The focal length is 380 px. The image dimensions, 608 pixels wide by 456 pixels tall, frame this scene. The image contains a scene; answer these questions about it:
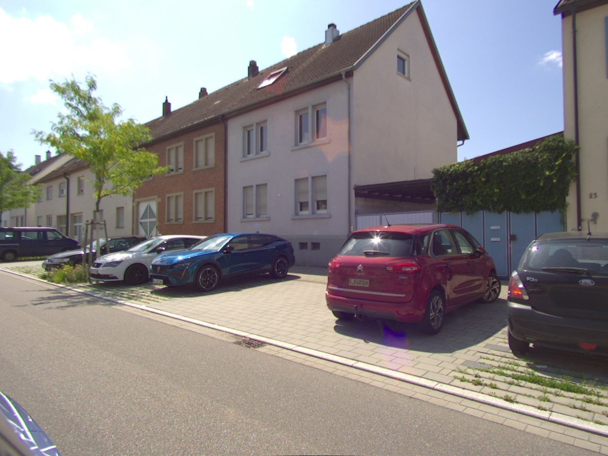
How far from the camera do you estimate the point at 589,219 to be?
9.21 meters

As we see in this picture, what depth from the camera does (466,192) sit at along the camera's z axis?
11.4m

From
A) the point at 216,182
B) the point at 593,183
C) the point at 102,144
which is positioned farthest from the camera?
the point at 216,182

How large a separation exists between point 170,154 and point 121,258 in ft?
45.3

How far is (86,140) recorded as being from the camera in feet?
42.4

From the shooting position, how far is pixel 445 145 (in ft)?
63.9

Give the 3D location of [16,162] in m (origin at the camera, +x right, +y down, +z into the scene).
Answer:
(-18.85, -4.15, 25.64)

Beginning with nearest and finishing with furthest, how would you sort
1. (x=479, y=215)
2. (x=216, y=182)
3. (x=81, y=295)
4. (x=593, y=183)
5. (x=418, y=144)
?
(x=593, y=183) < (x=81, y=295) < (x=479, y=215) < (x=418, y=144) < (x=216, y=182)

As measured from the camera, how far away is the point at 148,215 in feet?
84.9

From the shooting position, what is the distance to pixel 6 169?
993 inches

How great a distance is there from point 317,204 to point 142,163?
6682 millimetres

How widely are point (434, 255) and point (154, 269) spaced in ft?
23.6

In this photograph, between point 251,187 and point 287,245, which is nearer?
point 287,245

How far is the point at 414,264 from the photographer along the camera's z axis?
5.24 metres

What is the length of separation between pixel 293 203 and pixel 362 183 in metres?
3.29

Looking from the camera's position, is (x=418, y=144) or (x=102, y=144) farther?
(x=418, y=144)

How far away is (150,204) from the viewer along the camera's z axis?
2560 centimetres

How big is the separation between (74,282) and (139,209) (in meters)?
15.2

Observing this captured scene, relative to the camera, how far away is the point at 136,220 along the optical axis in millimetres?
26900

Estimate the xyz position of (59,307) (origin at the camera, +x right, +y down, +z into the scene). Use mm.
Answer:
(-5158, 1634, 8220)

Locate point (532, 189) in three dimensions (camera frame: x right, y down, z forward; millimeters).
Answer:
(6233, -1009, 10076)

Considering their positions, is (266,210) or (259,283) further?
(266,210)

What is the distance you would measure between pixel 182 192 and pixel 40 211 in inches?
1141
